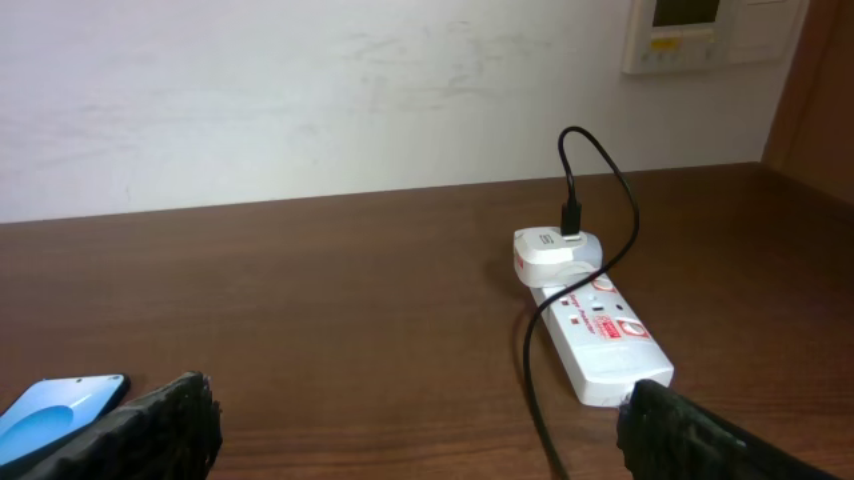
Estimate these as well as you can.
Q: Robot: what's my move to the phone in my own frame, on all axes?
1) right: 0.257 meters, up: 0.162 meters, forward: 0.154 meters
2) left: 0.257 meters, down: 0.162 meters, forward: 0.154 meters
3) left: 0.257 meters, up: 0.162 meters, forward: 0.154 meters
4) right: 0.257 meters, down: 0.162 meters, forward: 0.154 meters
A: 2)
